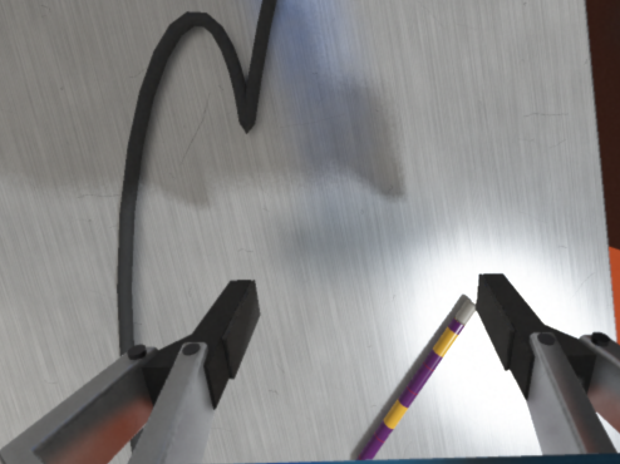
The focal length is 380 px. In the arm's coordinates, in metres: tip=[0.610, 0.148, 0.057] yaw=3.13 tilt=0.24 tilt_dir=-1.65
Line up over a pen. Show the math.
Pen: pixel (418, 380)
Spot straight below the gripper: (364, 255)
Error right in the picture ≈ 0.028 m
Error up in the picture ≈ -0.071 m
Picture right, in the arm's axes = (cos(yaw), sin(yaw)) = (cos(3.13), sin(3.13)) = (-1.000, 0.012)
Picture up, in the arm's axes = (-sin(yaw), cos(yaw)) = (-0.012, -1.000)
Move = error right * picture right + error up * picture up = 0.028 * (-1.000, 0.012) + (-0.071) * (-0.012, -1.000) = (-0.027, 0.071) m
Target = tip + move = (0.610, 0.148) + (-0.027, 0.071) = (0.583, 0.219) m
Distance to move = sqrt((-0.027)^2 + 0.071^2) = 0.076 m
Lined up to begin with (within 0.02 m)? 0.076 >= 0.02, so no
